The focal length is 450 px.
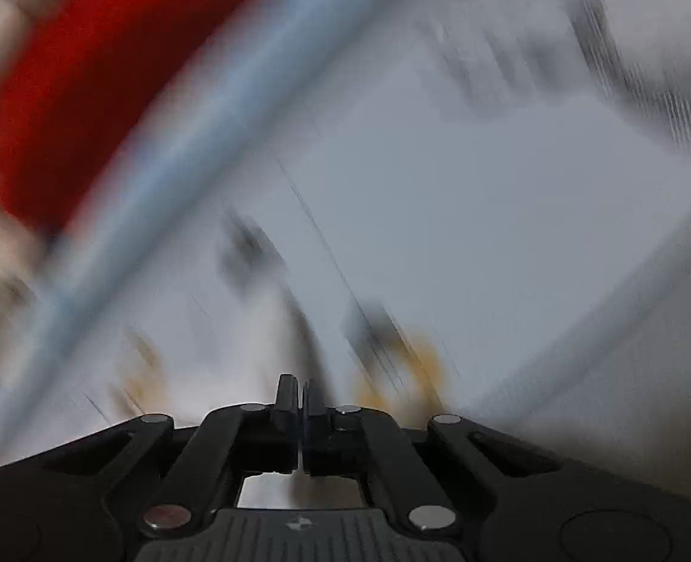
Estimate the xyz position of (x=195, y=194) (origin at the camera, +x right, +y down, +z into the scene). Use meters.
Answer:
(-0.178, -0.104, 0.510)

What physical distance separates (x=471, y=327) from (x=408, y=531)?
18.9 centimetres

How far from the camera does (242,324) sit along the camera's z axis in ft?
1.16

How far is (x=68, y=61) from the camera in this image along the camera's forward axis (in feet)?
1.68

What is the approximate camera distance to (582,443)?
174 mm

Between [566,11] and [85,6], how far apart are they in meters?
0.68

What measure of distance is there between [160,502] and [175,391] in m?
0.34

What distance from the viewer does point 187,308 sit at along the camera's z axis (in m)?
0.41

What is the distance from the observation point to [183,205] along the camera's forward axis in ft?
1.70

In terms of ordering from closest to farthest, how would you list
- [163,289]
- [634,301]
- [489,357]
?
1. [634,301]
2. [489,357]
3. [163,289]

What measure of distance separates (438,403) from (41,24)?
824 millimetres

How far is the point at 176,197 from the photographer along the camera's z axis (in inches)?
21.09

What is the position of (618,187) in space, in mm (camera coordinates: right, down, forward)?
(149, -50, 208)

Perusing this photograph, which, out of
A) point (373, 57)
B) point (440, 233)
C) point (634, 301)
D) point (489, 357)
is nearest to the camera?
point (634, 301)

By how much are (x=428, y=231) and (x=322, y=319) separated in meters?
0.09

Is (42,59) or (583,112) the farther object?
(42,59)

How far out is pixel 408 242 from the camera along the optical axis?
0.938 ft

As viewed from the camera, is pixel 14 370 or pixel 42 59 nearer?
pixel 42 59

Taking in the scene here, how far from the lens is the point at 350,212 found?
0.33 meters

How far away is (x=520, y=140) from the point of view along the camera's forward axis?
26.1cm

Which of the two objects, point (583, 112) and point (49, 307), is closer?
point (583, 112)

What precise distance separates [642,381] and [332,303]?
20.1 cm

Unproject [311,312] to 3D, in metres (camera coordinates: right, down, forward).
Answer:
(-0.024, 0.022, 0.313)
